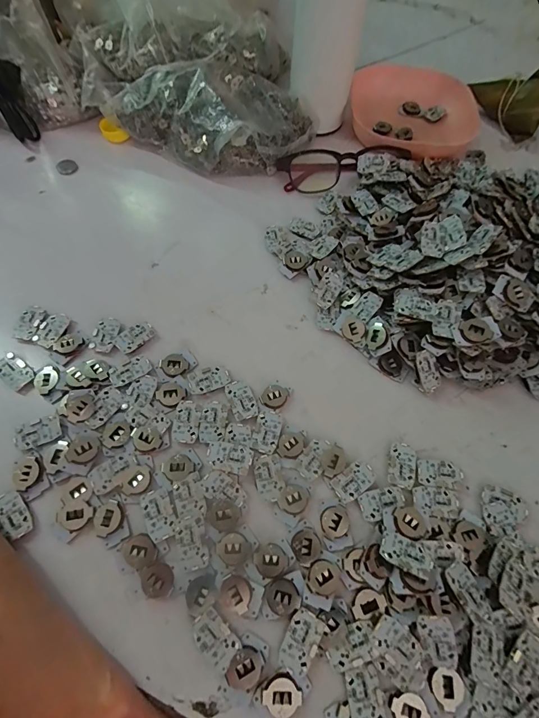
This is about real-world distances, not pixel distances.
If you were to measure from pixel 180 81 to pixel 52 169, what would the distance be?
0.504 ft

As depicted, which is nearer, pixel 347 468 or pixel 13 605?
pixel 13 605

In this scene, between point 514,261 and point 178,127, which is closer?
point 514,261

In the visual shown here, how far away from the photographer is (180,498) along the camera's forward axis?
22.5 centimetres

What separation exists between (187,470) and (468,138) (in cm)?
42.5

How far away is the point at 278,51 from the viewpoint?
1.309ft

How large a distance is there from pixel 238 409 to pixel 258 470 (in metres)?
0.045

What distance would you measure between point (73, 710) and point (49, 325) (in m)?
0.233

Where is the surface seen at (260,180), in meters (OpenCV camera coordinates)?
(-0.010, -0.184, 0.364)

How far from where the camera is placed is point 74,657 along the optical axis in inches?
7.01

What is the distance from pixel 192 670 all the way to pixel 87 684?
52 mm

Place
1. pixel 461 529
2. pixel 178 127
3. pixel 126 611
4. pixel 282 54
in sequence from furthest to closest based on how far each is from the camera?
pixel 282 54
pixel 178 127
pixel 461 529
pixel 126 611

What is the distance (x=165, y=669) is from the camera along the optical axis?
19.3cm

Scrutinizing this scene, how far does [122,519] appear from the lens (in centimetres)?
22.1

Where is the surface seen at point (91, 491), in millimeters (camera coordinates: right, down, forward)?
(-112, 84, 225)

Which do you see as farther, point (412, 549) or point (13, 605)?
point (412, 549)

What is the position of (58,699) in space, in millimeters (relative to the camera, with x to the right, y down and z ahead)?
(-100, 161, 168)

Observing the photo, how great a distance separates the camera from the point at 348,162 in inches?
14.30

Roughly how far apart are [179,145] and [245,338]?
0.708 ft

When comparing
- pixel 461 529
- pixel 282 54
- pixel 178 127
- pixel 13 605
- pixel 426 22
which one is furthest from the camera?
pixel 426 22

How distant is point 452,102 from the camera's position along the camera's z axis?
0.412 m

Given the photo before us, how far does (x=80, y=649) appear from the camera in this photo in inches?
7.09

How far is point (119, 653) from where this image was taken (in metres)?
0.196
